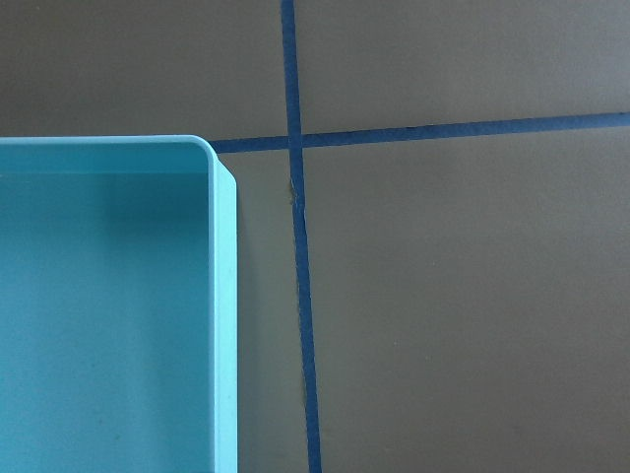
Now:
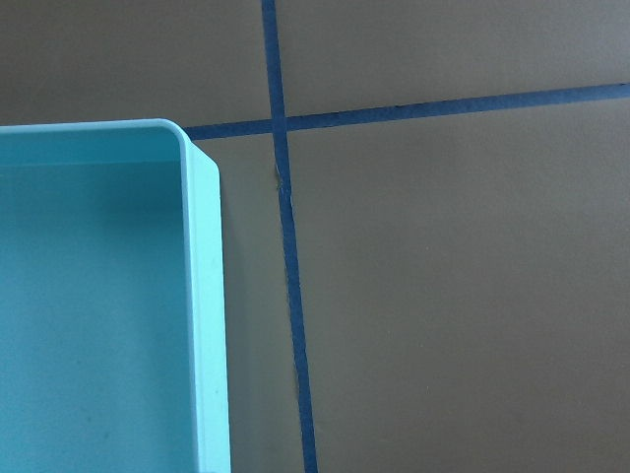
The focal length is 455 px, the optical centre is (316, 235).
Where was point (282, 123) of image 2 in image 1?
[298, 140]
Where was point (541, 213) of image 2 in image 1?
[544, 233]
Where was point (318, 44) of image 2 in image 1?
[335, 67]
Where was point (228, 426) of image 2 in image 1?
[237, 431]
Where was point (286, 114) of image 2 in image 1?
[303, 132]
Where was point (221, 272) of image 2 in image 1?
[235, 281]
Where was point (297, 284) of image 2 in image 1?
[308, 295]
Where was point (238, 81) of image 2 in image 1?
[257, 99]
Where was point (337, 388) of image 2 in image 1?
[343, 397]
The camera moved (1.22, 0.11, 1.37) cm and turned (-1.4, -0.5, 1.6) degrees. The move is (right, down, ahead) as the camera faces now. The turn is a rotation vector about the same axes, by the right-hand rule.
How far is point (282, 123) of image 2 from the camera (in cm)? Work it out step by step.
Match in image 1: (298, 140)
Lens distortion: small
Without the rotation = (298, 140) rotated by (1.4, 0.5, -1.6) degrees = (299, 129)
Disparity in x = 299 - 282 = 17 px
Pixels from centre = 299 - 316 = -17 px
Depth = (focal length * move right - pixels from centre * move ahead) / disparity = (455 * 1.22 - (-17) * 1.37) / 17 = (555.1 - (-23.29)) / 17 = 578.39 / 17 = 34.0 cm
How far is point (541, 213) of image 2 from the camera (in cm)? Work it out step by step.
Match in image 1: (544, 233)
Lens distortion: small
Without the rotation = (544, 233) rotated by (1.4, 0.5, -1.6) degrees = (549, 215)
Disparity in x = 549 - 541 = 8 px, too small to triangulate
Estimated depth ~ 33.6 cm
